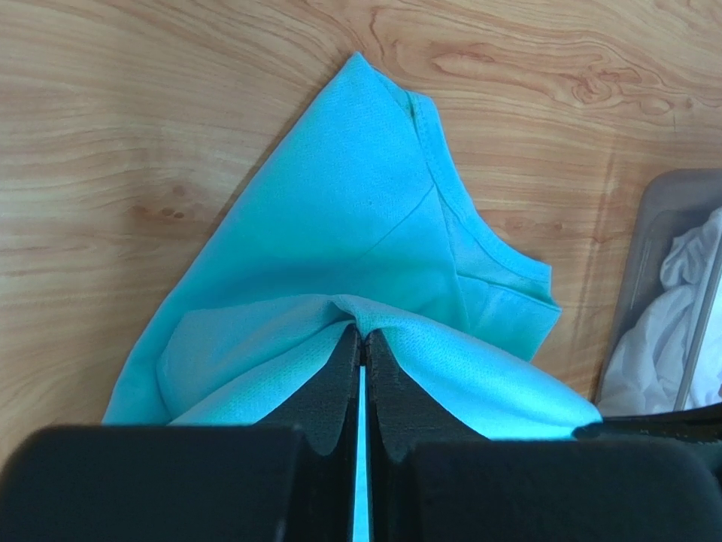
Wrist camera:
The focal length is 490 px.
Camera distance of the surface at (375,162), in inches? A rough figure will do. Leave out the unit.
11

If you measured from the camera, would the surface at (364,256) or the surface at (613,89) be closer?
surface at (364,256)

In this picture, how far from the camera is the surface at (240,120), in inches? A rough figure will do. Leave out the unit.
9

